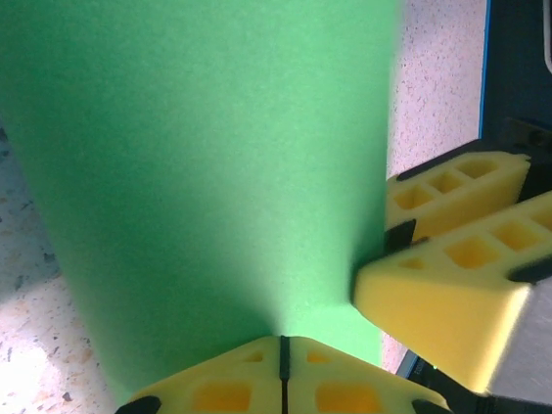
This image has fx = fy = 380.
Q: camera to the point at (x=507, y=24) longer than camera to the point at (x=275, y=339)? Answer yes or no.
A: yes
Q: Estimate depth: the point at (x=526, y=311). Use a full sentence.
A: The point at (x=526, y=311) appears at a camera distance of 0.082 m.
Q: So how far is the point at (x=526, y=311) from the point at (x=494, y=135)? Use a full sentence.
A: A straight line from the point at (x=526, y=311) to the point at (x=494, y=135) would be 0.585 m long.
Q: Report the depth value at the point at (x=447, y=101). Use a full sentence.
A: The point at (x=447, y=101) has a depth from the camera of 0.383 m.
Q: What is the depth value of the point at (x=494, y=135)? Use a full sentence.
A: The point at (x=494, y=135) sits 0.578 m from the camera.
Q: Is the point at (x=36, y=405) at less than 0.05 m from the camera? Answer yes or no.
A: no
